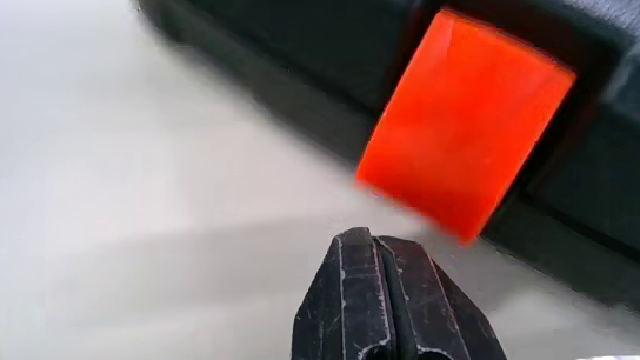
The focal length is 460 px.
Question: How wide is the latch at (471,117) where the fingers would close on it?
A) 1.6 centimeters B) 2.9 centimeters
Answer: B) 2.9 centimeters

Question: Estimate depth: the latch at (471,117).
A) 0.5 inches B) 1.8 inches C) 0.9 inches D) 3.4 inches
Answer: D) 3.4 inches

